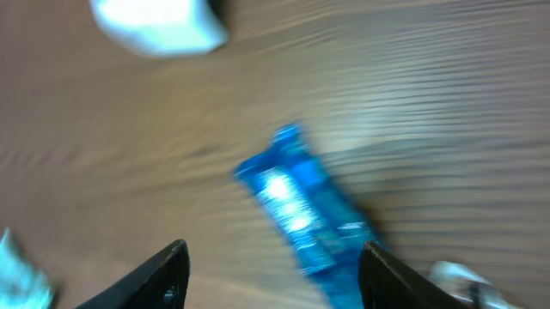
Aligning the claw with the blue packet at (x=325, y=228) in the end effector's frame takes 4 cm to the right and 6 cm down.
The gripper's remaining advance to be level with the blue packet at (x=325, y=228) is 9 cm.
